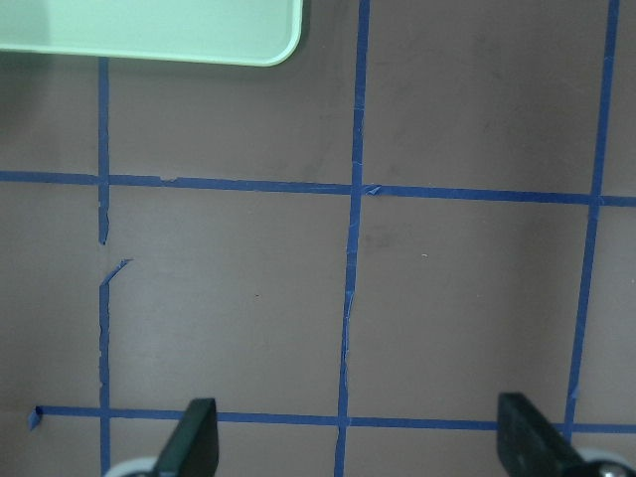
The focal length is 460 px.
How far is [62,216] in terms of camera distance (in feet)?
1.464

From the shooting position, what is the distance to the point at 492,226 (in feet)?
1.495

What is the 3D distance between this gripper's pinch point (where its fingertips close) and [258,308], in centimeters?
30.9

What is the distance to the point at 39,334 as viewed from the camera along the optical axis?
45.9cm

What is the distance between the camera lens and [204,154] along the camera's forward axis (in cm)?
44.2

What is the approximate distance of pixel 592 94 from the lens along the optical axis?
443mm

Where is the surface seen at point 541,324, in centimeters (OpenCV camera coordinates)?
(22.5, 8.6, 46.8)

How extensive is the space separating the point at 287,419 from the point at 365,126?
1.002 ft

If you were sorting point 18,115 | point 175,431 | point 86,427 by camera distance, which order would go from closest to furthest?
point 175,431 → point 18,115 → point 86,427

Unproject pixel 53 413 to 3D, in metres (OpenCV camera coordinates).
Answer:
(-0.272, 0.177, 0.469)

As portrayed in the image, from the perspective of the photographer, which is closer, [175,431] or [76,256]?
[175,431]

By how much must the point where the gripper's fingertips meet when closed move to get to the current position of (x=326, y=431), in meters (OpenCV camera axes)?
(-0.005, 0.140, 0.316)

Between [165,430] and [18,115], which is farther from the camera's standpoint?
[165,430]

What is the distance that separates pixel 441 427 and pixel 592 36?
41.3 centimetres

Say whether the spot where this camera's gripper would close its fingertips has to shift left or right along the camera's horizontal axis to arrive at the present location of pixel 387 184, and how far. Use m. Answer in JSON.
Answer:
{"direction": "right", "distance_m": 0.054}

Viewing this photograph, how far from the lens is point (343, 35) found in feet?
1.417

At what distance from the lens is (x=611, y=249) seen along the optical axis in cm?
46.1

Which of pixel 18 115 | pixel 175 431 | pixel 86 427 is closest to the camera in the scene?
pixel 175 431

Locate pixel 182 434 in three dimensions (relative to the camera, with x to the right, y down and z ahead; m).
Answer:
(-0.036, 0.051, 0.121)

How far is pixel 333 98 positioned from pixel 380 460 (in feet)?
1.216

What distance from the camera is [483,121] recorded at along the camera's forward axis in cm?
44.4

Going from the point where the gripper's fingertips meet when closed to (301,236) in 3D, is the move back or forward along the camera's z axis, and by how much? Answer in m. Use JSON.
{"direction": "forward", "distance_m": 0.293}

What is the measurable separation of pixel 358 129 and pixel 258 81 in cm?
10.4

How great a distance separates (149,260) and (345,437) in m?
0.269

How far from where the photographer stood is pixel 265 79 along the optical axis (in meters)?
0.435

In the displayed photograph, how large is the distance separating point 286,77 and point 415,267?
0.223 metres

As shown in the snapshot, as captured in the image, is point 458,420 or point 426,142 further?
point 458,420
